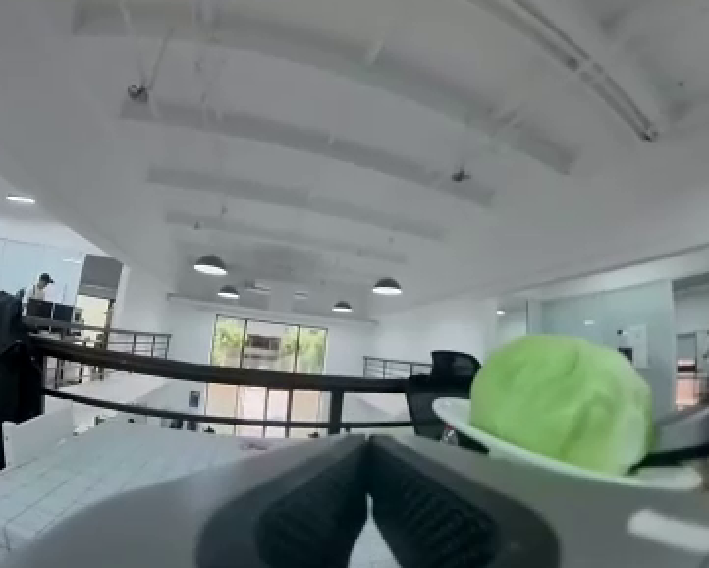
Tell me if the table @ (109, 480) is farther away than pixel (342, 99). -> No.
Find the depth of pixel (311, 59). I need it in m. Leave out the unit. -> 2.27
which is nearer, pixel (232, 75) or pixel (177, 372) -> pixel (177, 372)
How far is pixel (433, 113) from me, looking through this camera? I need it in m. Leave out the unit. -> 2.81
